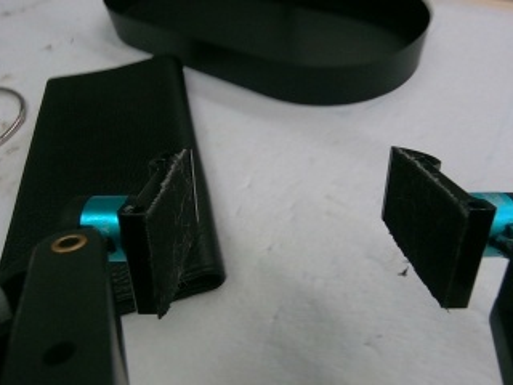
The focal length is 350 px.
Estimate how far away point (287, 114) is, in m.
0.23
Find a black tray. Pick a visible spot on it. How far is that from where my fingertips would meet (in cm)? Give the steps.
Where the fingertips would meet: at (290, 212), depth ~ 11.2 cm
Black tray: at (326, 52), depth ~ 28.0 cm
Forward = object depth - fingertip depth = 28.0 - 11.2 = 16.8 cm
Right of the fingertips ~ 4.2 cm
Down from the fingertips ~ -11.9 cm
Straight-line distance = sqrt(forward**2 + right**2 + down**2) = sqrt(16.8**2 + 4.2**2 + (-11.9)**2) = 21.0 cm
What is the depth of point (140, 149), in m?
0.19
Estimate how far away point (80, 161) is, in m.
0.19
